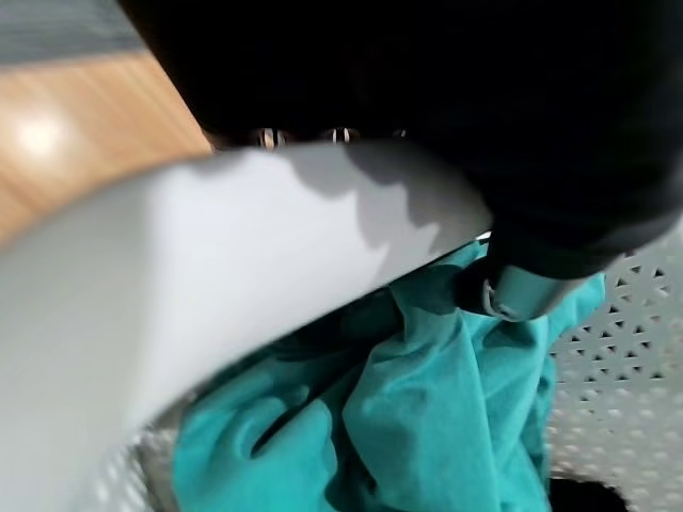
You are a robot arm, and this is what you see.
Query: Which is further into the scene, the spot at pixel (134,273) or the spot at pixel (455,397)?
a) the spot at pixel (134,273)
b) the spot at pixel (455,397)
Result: b
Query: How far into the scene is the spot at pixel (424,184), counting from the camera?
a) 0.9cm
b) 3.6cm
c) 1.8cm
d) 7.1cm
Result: d
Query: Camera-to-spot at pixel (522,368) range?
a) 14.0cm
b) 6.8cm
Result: a
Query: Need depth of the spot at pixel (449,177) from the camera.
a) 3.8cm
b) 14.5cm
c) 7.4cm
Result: c
